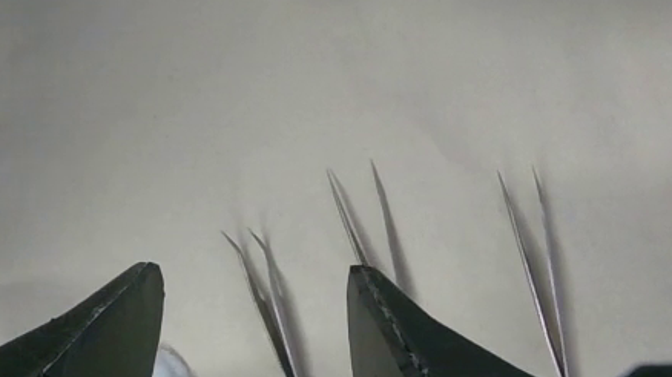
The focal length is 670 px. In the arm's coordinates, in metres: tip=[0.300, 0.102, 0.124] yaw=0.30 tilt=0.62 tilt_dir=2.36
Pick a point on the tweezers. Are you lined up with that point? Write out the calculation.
Tweezers: at (270, 301)
Spot straight below the gripper: (363, 151)
Gap right in the image ≈ -0.037 m
Gap up in the image ≈ -0.070 m
Image right, in the arm's axes = (cos(yaw), sin(yaw)) = (cos(0.30), sin(0.30)) = (0.955, 0.296)
Image up, in the arm's axes = (-sin(yaw), cos(yaw)) = (-0.296, 0.955)
Move = gap right * image right + gap up * image up = -0.037 * (0.955, 0.296) + (-0.070) * (-0.296, 0.955) = (-0.015, -0.078) m
New position = tip + move = (0.300, 0.102) + (-0.015, -0.078) = (0.285, 0.024) m
Distance to move = sqrt((-0.015)^2 + (-0.078)^2) = 0.079 m
Lined up (within 0.02 m)? 0.079 >= 0.02, so no
